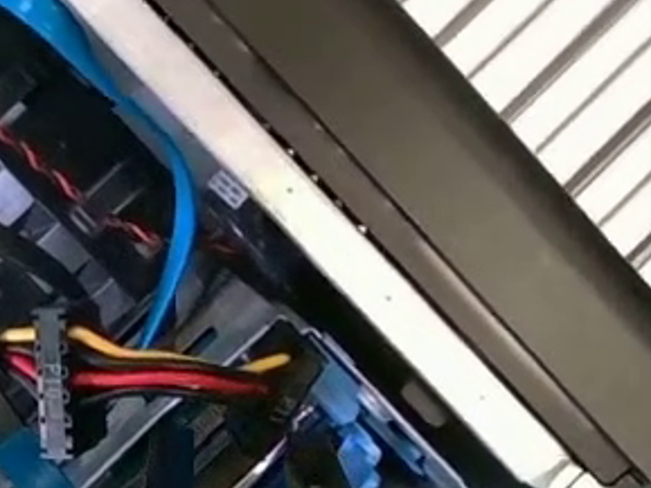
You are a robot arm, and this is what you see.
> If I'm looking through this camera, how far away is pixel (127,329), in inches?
9.2
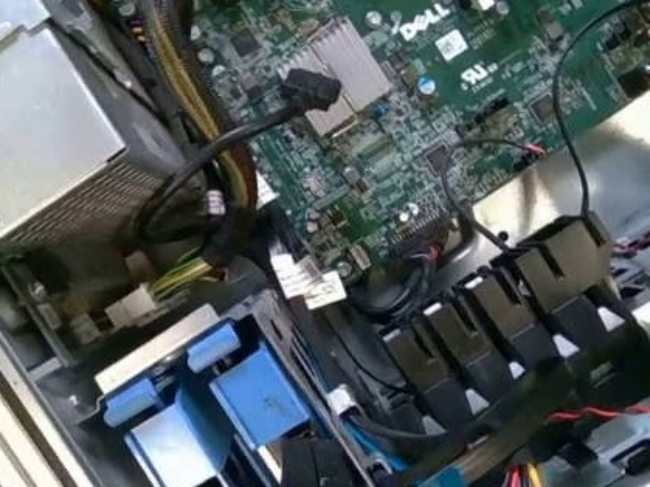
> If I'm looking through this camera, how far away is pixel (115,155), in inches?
6.9
